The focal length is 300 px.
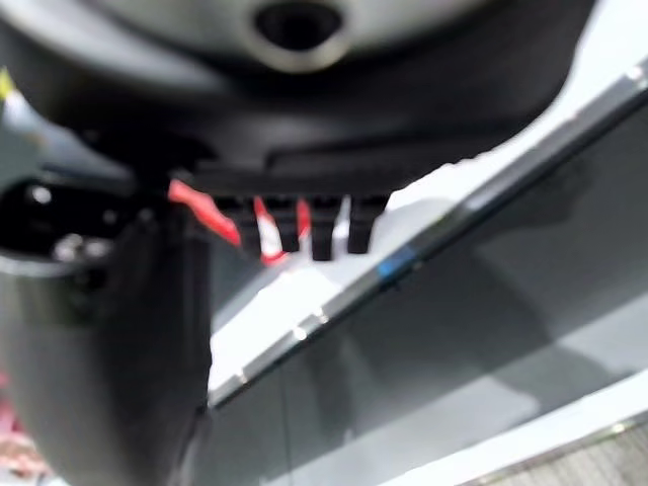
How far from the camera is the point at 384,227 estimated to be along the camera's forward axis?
204 mm

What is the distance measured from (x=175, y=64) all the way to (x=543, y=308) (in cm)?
50.8

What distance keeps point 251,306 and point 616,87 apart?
0.921 feet

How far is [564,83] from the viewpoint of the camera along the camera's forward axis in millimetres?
54

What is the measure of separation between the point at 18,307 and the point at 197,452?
74 mm

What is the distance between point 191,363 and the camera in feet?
0.287

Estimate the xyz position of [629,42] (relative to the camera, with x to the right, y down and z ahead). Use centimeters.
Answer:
(15.5, -10.7, 14.8)

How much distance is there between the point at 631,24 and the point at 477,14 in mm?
185

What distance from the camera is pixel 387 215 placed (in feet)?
0.664

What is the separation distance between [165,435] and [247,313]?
0.625 feet

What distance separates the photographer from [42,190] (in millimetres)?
60

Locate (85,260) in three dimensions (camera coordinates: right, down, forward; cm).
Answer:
(-4.3, 0.1, 5.5)

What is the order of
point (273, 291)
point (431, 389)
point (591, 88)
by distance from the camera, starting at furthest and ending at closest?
1. point (431, 389)
2. point (273, 291)
3. point (591, 88)

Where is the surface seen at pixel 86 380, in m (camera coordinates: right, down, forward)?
(-0.049, 0.026, 0.063)

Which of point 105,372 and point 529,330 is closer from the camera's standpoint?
point 105,372

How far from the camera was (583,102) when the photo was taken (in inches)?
6.43

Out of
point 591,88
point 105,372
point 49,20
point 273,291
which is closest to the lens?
point 49,20

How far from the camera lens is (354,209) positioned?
108mm

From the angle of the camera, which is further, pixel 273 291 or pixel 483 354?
pixel 483 354

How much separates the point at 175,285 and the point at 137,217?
19 mm

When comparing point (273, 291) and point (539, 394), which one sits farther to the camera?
point (539, 394)

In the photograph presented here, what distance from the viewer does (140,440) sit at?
76 mm

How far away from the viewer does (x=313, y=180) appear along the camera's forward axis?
0.068 meters
